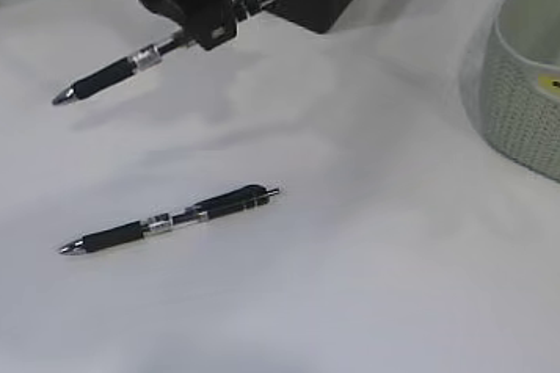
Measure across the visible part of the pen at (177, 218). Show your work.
Physical size: about 14.5 cm
Endpoints: (63, 253), (277, 189)
Apparent size = sqrt((277 - 63)^2 + (253 - 189)^2) = 223 px
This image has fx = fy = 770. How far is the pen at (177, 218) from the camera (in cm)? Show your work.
Distance = focal length * physical size / apparent size = 770 * 14.5 / 223 = 50.1 cm
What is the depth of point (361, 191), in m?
0.513
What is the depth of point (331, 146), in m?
0.532
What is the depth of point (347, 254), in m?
0.489
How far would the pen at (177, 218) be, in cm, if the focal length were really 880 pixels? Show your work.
Distance = focal length * physical size / apparent size = 880 * 14.5 / 223 = 57.2 cm
